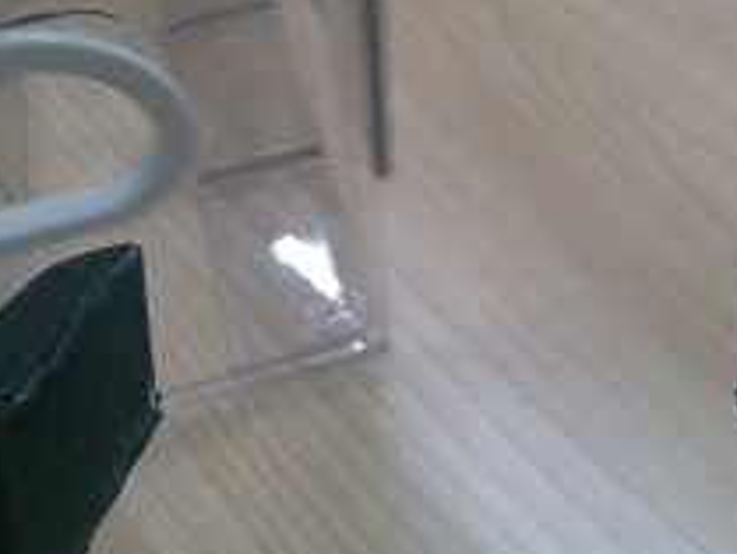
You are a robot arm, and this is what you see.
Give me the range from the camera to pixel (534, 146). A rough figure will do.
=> 25 centimetres.
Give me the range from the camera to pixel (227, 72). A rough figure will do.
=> 28 centimetres.
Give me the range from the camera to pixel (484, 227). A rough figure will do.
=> 23 centimetres.
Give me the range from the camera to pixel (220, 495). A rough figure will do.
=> 20 centimetres.
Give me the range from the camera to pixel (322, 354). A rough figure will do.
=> 22 centimetres.
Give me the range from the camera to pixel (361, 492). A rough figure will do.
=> 20 centimetres.
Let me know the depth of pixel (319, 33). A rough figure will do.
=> 28 centimetres.
